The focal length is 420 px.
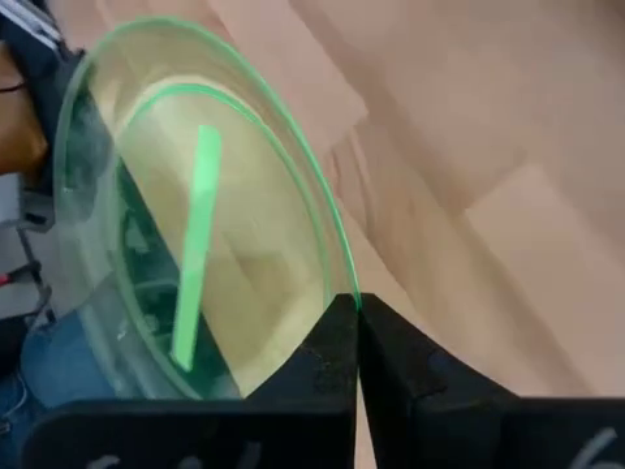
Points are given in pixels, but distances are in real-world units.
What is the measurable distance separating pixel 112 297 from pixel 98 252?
0.018m

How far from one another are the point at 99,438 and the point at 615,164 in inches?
8.05

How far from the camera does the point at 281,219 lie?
118 mm

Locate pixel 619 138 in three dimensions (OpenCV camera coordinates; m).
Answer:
(0.127, -0.040, 0.172)

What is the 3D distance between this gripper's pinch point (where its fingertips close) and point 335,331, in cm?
2.9

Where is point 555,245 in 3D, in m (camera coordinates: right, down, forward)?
(0.109, 0.005, 0.186)

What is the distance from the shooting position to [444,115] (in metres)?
0.212

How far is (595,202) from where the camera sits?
177 millimetres

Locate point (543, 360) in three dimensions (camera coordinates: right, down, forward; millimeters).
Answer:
(106, 57, 190)

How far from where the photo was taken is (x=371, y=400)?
8.7 cm

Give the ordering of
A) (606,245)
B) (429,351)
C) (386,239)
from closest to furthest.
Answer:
(429,351) < (606,245) < (386,239)

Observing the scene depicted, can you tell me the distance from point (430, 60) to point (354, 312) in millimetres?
170

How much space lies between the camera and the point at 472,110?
204mm

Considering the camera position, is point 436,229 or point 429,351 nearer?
point 429,351

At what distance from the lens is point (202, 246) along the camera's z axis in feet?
0.444

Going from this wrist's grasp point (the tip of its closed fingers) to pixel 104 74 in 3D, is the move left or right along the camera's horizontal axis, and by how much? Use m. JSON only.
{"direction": "left", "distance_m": 0.086}

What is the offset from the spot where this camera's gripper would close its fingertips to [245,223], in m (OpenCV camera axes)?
(-0.032, -0.023, 0.016)

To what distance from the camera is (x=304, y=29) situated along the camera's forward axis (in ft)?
0.845

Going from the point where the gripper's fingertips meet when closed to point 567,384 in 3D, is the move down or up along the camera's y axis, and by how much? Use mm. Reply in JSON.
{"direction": "down", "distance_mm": 48}

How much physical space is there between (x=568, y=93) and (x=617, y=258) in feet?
0.242

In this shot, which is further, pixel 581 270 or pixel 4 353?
pixel 4 353

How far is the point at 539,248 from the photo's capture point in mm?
190

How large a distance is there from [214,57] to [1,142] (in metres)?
0.961

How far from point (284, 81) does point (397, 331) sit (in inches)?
8.69

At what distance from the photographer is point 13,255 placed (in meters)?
1.739

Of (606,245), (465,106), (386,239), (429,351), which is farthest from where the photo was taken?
(386,239)
